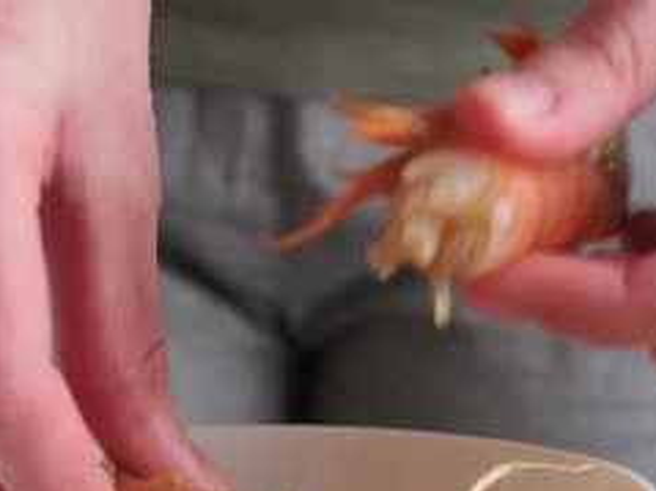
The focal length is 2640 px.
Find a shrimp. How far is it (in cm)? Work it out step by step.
Position in the image: (470, 196)
Edge pixels: (275, 242), (627, 190)
Size in pixels = sqrt((627 - 275)**2 + (242 - 190)**2) = 356 px
Actual size ~ 6.8 cm
Distance = focal length * actual size / size in pixels = 2640 * 6.8 / 356 = 50.4 cm
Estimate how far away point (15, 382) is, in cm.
50.8
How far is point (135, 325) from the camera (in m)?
0.57
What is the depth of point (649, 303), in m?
0.52
